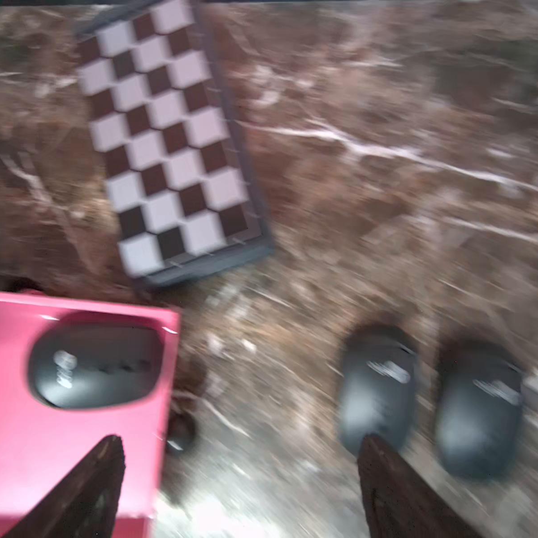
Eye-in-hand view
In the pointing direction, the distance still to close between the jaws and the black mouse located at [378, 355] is 11.5 centimeters.
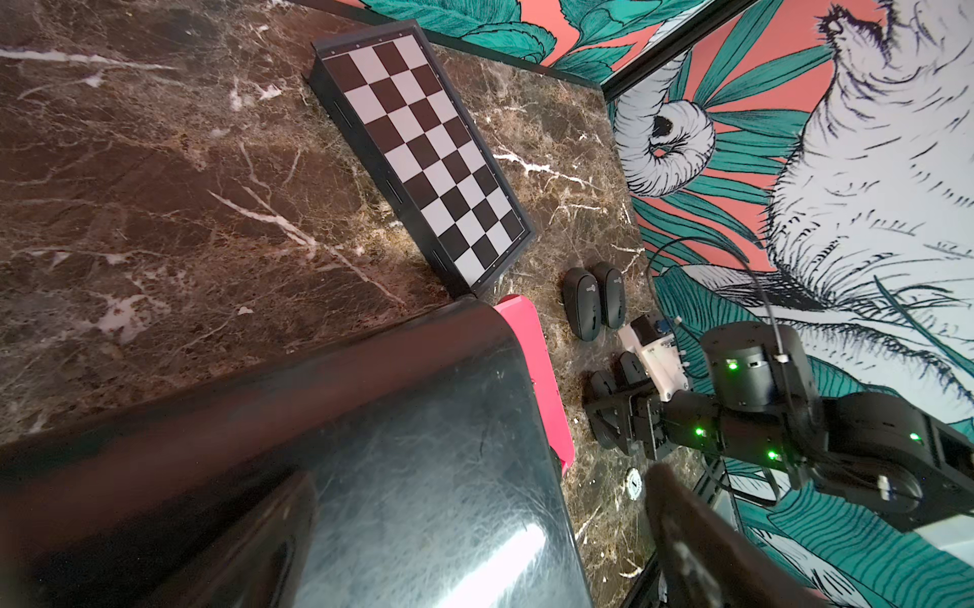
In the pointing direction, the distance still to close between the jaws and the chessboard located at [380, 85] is 29.7 centimeters.
